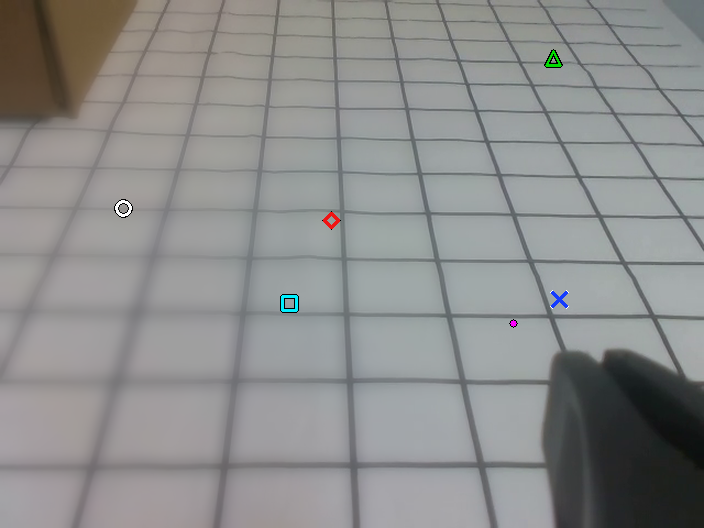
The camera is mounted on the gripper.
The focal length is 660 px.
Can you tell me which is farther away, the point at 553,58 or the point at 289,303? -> The point at 553,58, it's more distant.
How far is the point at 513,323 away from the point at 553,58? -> Around 30.3 cm.
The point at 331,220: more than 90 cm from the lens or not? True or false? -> false
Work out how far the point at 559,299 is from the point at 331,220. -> About 12.4 cm apart.
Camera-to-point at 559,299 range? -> About 32.0 cm.
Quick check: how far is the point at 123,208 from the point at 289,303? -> It's about 11.7 cm.
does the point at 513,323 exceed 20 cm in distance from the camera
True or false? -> true
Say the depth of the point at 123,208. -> Roughly 36.2 cm from the viewpoint.
